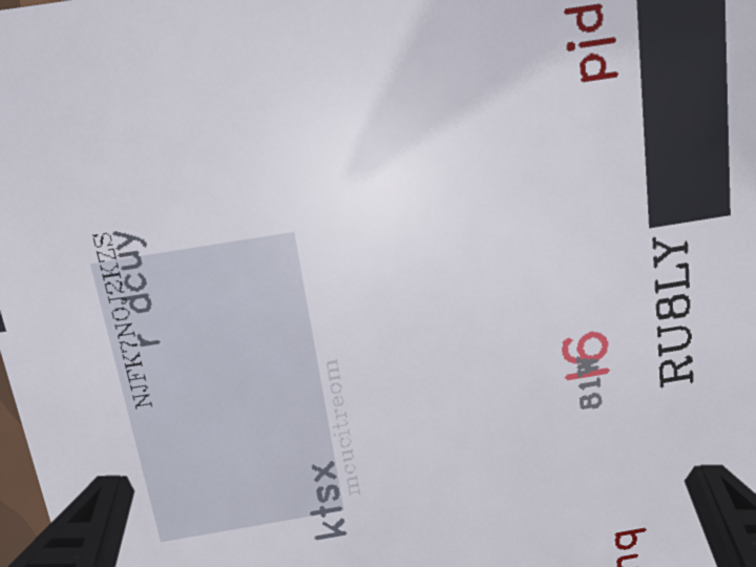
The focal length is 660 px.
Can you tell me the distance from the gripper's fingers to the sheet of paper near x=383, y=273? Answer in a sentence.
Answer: I'd put it at 54 millimetres.
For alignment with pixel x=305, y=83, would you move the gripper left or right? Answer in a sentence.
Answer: For pixel x=305, y=83, it's left.
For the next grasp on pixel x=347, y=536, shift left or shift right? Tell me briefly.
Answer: Left, judging by the image.
